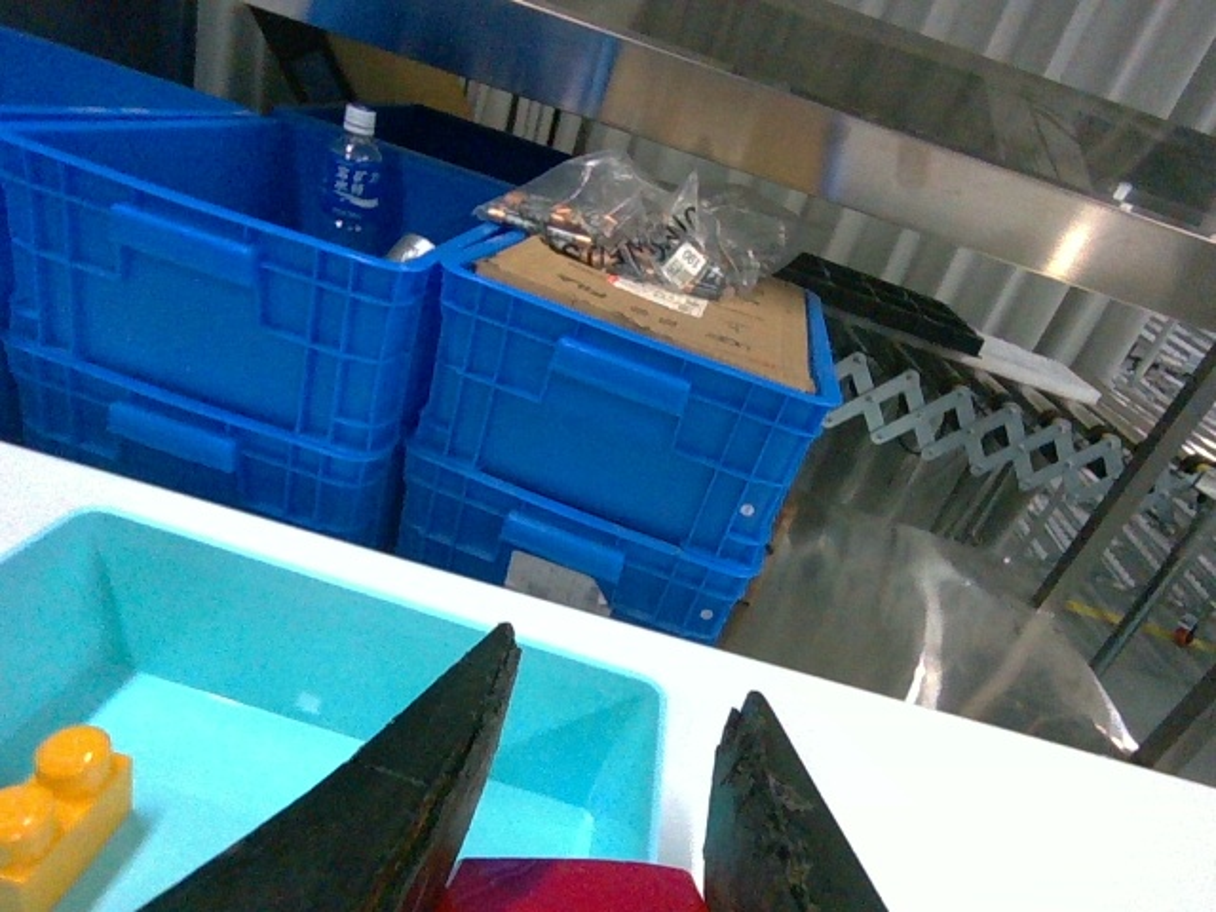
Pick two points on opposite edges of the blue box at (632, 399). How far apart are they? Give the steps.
Real span ≈ 29.0 cm
Edges: (435, 359), (813, 437)
Span in pixels = √((813 − 435)² + (437 − 359)²) = 386 px
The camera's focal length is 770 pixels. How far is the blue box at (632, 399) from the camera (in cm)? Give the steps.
Distance = focal length × real span ÷ span in pixels = 770 × 29.0 ÷ 386 = 57.8 cm
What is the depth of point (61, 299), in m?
0.559
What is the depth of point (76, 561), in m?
0.363
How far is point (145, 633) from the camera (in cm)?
39.6
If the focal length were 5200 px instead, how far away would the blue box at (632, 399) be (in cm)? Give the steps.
Distance = focal length × real span ÷ span in pixels = 5200 × 29.0 ÷ 386 = 390.7 cm
